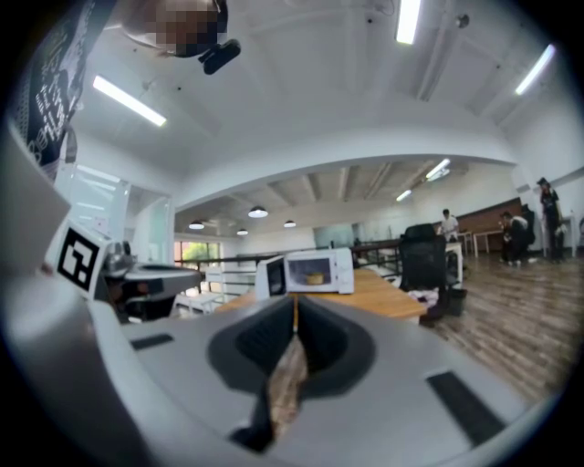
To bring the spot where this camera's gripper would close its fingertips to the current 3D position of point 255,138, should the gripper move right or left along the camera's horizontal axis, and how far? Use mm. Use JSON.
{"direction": "left", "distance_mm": 735}

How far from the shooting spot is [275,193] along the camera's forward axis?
5.47m

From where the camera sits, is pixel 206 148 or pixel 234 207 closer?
pixel 206 148

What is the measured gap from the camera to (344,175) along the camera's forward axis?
467.4cm

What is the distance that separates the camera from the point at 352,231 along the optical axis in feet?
18.71

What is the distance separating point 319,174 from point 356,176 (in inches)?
55.19

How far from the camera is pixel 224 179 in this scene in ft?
7.20

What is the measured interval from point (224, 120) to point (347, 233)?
5692 millimetres

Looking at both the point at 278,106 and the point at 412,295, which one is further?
the point at 278,106

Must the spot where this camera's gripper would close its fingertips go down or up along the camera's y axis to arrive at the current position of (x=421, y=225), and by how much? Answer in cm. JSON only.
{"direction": "up", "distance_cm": 7.3}

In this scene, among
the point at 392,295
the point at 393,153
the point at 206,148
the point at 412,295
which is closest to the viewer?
the point at 392,295

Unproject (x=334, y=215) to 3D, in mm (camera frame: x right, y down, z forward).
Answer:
(1716, -540, 6027)

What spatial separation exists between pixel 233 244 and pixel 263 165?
18.209ft

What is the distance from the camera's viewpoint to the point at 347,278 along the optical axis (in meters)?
0.71

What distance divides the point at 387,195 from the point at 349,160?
497.0cm

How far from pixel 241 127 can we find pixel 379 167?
4.40 m

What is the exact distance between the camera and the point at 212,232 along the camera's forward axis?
5571 mm

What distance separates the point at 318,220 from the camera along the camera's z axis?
20.250 ft

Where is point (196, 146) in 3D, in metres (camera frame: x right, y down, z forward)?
(-2.432, -1.986, 2.618)

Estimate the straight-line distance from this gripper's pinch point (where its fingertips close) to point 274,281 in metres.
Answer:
0.57

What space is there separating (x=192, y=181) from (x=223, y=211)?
3655 mm

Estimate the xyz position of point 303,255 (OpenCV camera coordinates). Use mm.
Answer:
(45, 176, 843)

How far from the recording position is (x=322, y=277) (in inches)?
32.99

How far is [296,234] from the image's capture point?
20.184ft

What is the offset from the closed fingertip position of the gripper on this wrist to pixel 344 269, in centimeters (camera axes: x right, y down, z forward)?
(27.4, 17.9, 61.2)

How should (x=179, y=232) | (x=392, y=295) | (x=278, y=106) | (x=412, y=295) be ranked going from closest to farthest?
(x=392, y=295) → (x=412, y=295) → (x=278, y=106) → (x=179, y=232)
